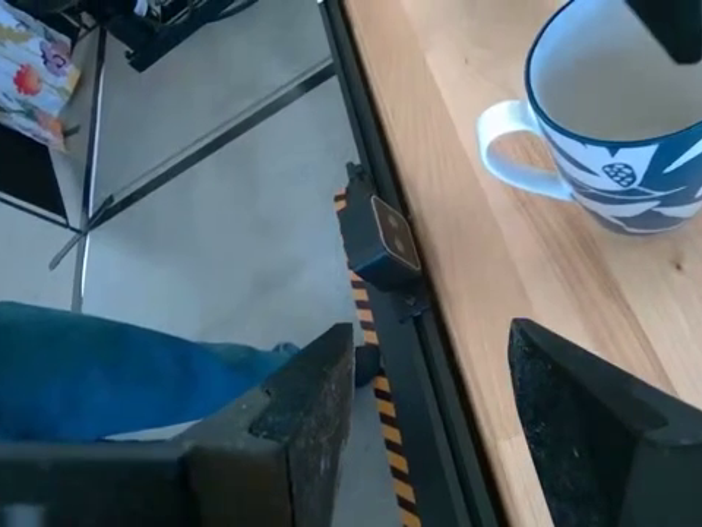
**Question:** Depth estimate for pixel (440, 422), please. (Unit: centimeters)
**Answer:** 26.8 cm.

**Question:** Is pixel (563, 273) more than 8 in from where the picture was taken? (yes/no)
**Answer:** Yes.

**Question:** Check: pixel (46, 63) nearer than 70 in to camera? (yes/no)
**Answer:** No.

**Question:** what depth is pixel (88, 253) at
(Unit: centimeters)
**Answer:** 216.5 cm.

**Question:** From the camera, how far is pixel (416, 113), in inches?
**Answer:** 14.5 in.

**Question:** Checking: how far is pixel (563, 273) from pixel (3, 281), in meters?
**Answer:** 2.783 m.

